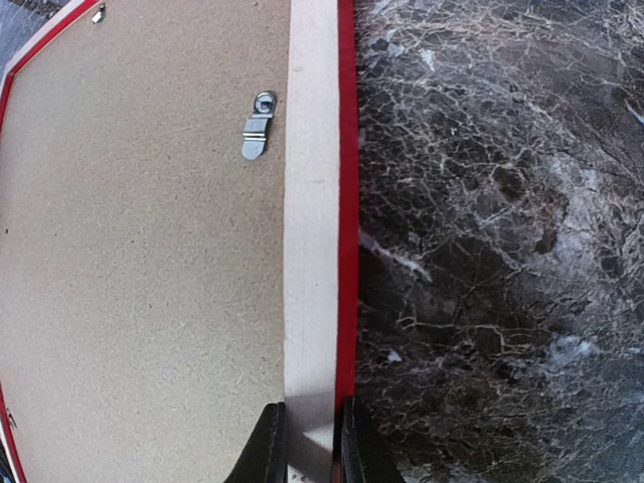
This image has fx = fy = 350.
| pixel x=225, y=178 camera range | 0.118 m. |
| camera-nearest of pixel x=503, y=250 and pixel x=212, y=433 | Pixel x=503, y=250. |
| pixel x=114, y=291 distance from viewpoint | 0.137 m. |
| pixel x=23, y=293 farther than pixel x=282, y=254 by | 0.064 m. |
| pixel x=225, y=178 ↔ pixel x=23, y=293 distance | 0.181 m. |
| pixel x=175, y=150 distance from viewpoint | 0.127 m. |
